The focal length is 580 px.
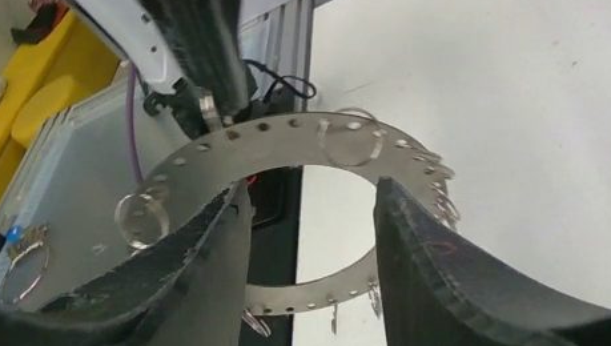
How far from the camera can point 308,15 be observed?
30.92 inches

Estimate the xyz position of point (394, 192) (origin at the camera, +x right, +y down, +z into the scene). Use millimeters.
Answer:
(20, 4, 131)

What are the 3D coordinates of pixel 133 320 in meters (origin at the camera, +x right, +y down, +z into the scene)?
(-0.019, 0.016, 0.065)

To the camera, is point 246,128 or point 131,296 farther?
point 246,128

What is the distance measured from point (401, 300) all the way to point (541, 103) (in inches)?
16.57

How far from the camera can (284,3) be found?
84.3 cm

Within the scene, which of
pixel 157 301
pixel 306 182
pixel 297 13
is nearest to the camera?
pixel 157 301

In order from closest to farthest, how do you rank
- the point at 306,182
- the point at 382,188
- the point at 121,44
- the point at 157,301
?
the point at 157,301 < the point at 382,188 < the point at 121,44 < the point at 306,182

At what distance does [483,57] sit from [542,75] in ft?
0.227

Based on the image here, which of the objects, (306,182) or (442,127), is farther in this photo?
(306,182)

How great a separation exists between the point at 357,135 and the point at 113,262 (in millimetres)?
534

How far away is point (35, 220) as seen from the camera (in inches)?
33.15

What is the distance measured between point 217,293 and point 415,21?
591mm

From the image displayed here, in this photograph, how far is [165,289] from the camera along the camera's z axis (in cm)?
8.1

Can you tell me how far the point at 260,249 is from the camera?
55.3cm

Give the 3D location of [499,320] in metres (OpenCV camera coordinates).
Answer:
(0.021, 0.016, 0.062)

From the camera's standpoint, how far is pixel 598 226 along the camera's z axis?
0.387 meters

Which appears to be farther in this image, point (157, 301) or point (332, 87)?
point (332, 87)

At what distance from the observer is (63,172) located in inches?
35.04

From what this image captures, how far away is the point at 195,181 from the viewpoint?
0.205 meters

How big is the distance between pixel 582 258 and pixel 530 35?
0.242 m

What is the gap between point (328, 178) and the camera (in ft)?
1.846

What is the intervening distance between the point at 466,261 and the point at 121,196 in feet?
2.340
